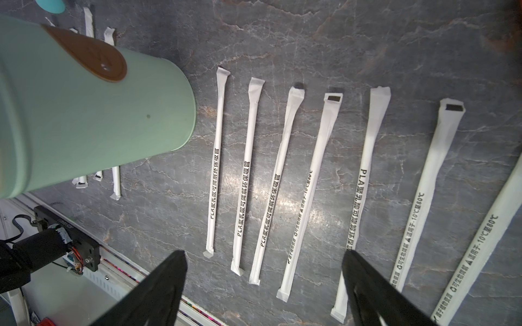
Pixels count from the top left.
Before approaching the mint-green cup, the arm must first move 0.119 m to the left and 0.053 m up.
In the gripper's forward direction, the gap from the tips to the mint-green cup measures 0.051 m.
